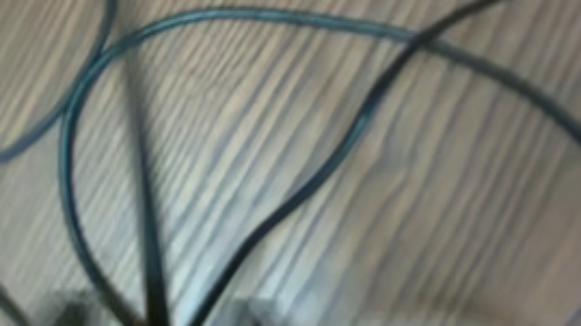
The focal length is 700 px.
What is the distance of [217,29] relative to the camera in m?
0.301

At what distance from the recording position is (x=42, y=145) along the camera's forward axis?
1.001ft

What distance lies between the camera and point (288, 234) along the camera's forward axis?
0.963 ft

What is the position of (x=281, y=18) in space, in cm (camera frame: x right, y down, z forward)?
(-0.4, -6.2, 29.9)

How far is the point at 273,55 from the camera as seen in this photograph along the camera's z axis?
299mm

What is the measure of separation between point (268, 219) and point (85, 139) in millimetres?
88

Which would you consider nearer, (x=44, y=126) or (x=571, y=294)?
(x=571, y=294)

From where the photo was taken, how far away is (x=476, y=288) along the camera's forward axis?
0.287 meters

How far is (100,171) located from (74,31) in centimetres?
6.6

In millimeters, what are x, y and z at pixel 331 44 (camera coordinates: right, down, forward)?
(16, -50, 297)

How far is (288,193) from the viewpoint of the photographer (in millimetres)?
295

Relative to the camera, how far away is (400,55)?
29.4cm

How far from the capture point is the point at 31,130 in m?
0.306

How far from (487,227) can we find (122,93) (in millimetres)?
158

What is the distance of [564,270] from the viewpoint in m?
0.285

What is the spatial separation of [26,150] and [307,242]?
0.428ft

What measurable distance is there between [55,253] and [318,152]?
0.122 metres

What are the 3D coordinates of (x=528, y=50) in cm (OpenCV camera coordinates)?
(9.2, -4.5, 29.1)

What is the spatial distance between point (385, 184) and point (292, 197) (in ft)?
0.122

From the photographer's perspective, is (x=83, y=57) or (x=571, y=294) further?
(x=83, y=57)
